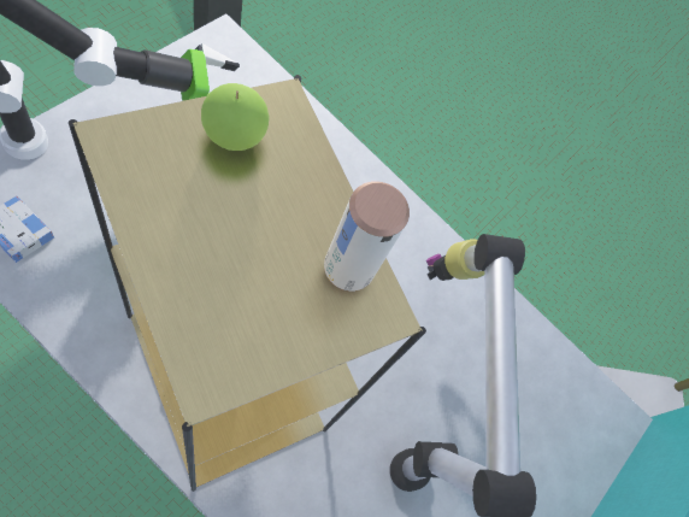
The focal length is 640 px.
What distance separates the spot at (41,239) from the spot at (246,19)? (Unit: inches) Roughly is fine. 72 inches
At what distance from the camera does the can at (365,235) appear? (Unit: inches) Roughly is fine. 21 inches
Where along the depth axis is the box at (16,228), counting from the camera? (Unit: inches) Roughly is fine. 47 inches
From the camera's point of view, is the spot at (21,247) or the spot at (343,159) farther away? the spot at (343,159)
How far does the camera sit from the spot at (246,19)? (Unit: inches) Roughly is fine. 108 inches
How far is the spot at (228,459) from where the picture was taken? (Unit: inches) Roughly is fine. 44 inches
Is the spot at (41,239) located more distant from the camera compared to the spot at (7,34)? True or false? false
